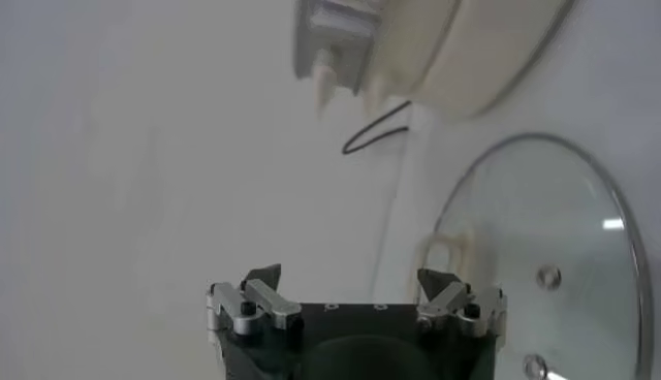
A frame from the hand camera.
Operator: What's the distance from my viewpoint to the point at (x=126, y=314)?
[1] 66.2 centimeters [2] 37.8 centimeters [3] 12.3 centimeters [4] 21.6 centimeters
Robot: [1] 66.2 centimeters
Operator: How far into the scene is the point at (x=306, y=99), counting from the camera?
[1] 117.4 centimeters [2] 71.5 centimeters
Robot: [2] 71.5 centimeters
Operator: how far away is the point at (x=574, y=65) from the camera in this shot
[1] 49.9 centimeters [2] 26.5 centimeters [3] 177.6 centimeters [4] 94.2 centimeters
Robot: [2] 26.5 centimeters
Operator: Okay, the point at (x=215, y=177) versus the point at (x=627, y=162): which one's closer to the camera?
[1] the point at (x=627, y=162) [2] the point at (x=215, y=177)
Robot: [1] the point at (x=627, y=162)
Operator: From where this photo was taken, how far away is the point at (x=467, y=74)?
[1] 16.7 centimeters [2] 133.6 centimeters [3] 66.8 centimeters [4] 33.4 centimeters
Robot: [4] 33.4 centimeters
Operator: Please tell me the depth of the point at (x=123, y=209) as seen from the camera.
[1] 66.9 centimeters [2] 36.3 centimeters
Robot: [1] 66.9 centimeters
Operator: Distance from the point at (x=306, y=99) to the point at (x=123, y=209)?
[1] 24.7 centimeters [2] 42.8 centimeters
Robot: [2] 42.8 centimeters
